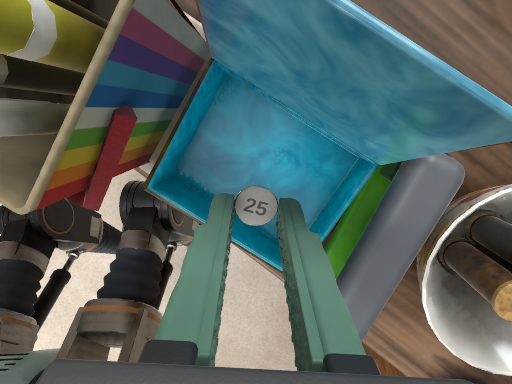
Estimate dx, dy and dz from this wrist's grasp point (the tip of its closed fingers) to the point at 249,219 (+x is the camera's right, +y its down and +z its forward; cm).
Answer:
(-0.4, 0.6, 0.0)

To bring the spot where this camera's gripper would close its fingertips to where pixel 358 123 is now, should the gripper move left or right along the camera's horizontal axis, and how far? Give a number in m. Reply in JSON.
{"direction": "right", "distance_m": 0.051}

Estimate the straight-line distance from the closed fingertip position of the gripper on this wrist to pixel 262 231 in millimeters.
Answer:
90

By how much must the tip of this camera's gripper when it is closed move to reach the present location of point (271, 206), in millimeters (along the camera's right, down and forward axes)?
(8, -2, -3)

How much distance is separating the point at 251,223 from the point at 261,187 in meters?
0.022

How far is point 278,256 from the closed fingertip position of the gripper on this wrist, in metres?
0.077

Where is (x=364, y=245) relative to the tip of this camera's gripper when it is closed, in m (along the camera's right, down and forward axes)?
(0.068, 0.024, 0.023)

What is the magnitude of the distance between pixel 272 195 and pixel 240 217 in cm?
2.2

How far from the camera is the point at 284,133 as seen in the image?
0.770 ft

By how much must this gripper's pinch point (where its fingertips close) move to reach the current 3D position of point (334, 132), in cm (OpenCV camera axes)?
(4.7, -4.5, 1.5)

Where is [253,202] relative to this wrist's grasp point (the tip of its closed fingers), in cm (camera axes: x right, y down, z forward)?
(-0.1, -0.4, -0.4)

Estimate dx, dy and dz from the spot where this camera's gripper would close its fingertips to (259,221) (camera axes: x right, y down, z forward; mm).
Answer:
(2, 7, 1)

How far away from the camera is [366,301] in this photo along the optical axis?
193mm

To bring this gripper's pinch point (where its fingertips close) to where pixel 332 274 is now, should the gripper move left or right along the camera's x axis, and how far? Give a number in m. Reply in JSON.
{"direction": "right", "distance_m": 0.026}

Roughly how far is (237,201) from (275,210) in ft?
0.070

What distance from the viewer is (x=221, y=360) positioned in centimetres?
121.7

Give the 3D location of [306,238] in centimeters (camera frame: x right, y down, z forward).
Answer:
(2.1, 1.9, 12.5)

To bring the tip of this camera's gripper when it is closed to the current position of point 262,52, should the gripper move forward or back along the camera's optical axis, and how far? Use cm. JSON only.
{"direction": "back", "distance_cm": 2.8}

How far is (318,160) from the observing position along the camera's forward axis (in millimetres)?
237

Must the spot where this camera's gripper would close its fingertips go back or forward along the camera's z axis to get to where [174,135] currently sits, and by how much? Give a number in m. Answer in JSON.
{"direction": "forward", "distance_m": 0.037}
